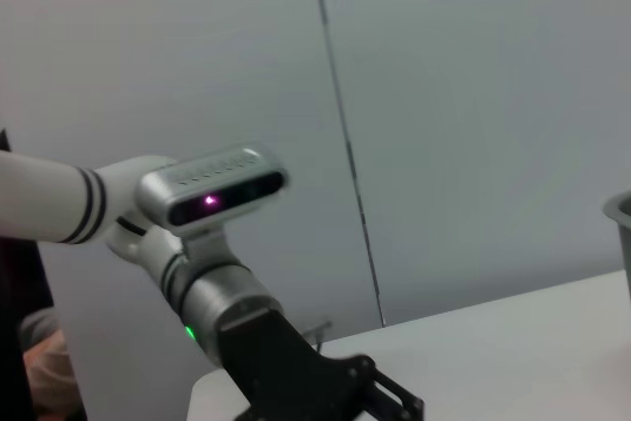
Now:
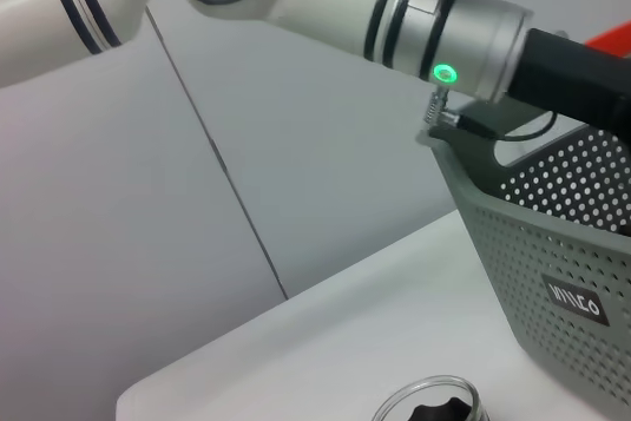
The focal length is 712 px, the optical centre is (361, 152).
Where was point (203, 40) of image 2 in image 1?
[364, 41]
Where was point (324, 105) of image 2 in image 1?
[471, 134]
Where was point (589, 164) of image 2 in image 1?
out of view
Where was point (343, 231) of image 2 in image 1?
[459, 271]
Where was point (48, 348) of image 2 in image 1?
[140, 314]
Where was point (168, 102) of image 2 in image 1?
[313, 96]
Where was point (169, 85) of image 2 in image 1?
[319, 79]
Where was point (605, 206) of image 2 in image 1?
out of view
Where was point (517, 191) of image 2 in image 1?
out of view
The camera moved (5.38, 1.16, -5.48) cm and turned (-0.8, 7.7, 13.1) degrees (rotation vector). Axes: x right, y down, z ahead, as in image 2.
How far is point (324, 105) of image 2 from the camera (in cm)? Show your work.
Same point in image 1: (471, 134)
Lens distortion: small
Without the rotation = (471, 134) rotated by (0.8, -7.7, -13.1) degrees = (367, 111)
Shift in x = 367 - 324 = 43 px
Pixels from centre = 367 - 361 = 6 px
Depth = (focal length × move right - pixels from centre × move ahead) / shift = (712 × 5.38 - 6 × (-5.48)) / 43 = (3830.56 - (-32.88)) / 43 = 3863.44 / 43 = 89.8 cm
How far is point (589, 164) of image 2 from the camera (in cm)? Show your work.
Same point in image 1: out of view, so can't triangulate
Estimated depth ≈ 61.0 cm
